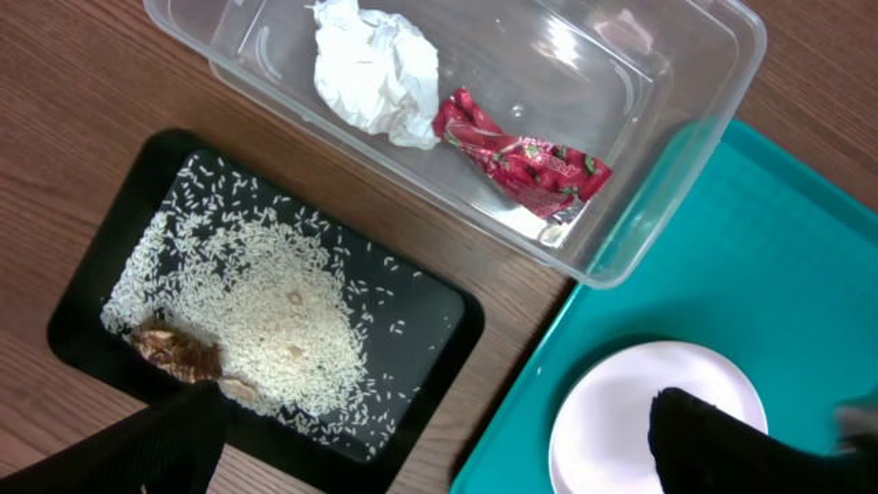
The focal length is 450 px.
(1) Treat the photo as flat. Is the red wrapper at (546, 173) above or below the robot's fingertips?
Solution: above
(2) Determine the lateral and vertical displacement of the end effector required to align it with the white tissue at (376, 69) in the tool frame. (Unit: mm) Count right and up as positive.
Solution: -44, 48
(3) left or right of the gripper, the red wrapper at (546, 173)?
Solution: right
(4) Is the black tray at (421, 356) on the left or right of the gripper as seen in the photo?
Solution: left
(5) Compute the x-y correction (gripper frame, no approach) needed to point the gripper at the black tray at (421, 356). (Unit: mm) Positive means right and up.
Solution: -16, -168
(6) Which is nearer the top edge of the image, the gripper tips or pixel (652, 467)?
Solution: the gripper tips
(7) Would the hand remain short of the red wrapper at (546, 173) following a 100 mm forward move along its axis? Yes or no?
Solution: yes
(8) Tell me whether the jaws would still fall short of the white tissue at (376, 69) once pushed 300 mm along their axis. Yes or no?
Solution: no
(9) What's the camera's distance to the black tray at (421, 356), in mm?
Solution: 365
